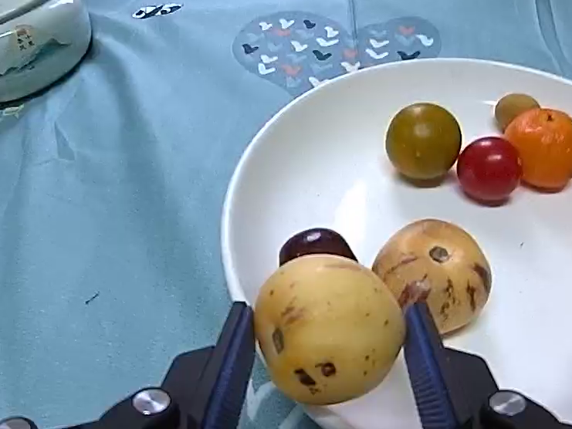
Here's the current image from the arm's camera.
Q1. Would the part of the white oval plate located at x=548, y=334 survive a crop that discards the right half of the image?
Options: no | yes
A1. no

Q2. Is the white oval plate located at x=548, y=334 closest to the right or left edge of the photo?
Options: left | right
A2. right

